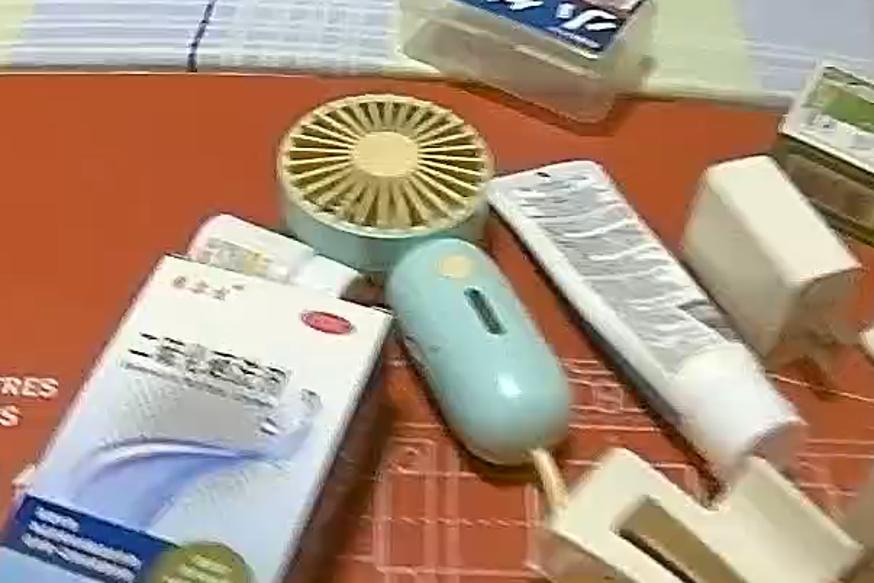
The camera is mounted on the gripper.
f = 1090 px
**Question:** If a cloth is pulled across the picture starting from the right edge, which gets covered first: the tube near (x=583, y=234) or the white charger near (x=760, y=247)?
**Answer:** the white charger

**Question:** Suppose the white charger slid a tiny bit left within the picture. Would its on-screen distance from the tube grow?
**Answer:** no

